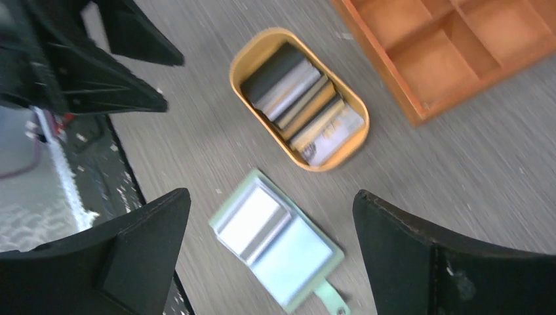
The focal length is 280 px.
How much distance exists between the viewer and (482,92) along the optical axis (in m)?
0.32

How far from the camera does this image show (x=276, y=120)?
358 mm

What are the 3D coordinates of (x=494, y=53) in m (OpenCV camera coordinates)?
(0.219, -0.107, 0.280)

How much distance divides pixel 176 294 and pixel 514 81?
50.1 centimetres

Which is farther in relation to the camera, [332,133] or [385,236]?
[332,133]

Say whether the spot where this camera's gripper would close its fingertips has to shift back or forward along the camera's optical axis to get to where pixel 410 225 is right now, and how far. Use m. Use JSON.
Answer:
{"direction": "back", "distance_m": 0.056}

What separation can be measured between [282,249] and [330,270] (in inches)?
2.44

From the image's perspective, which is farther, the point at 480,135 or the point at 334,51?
the point at 334,51

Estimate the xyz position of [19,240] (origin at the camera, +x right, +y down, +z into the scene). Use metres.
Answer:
(-0.454, 0.141, 0.499)

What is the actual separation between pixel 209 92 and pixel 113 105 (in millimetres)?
191

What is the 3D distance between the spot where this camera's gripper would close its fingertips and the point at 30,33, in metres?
0.19

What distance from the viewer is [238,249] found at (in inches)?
14.30

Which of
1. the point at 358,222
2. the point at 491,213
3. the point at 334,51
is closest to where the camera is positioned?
the point at 358,222

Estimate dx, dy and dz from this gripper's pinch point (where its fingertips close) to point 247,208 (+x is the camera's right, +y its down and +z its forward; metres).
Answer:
(-0.032, 0.042, 0.213)

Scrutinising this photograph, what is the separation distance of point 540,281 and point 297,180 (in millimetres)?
322

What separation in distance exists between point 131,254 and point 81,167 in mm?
476

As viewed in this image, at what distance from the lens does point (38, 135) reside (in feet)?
1.69

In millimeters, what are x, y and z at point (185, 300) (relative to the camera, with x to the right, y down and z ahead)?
(-127, 199, 400)

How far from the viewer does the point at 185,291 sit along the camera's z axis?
40.0 cm

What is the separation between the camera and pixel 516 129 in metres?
0.30

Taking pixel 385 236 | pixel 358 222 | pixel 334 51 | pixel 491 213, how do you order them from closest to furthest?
1. pixel 385 236
2. pixel 358 222
3. pixel 491 213
4. pixel 334 51

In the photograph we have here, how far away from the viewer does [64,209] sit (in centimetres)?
47.6

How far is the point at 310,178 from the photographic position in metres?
0.36

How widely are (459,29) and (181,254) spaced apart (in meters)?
0.45

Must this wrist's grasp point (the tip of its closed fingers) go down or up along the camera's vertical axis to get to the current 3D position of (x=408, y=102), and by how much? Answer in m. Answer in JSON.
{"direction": "up", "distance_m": 0.080}

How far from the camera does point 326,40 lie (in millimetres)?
379

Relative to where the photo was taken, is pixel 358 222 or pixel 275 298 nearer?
pixel 358 222
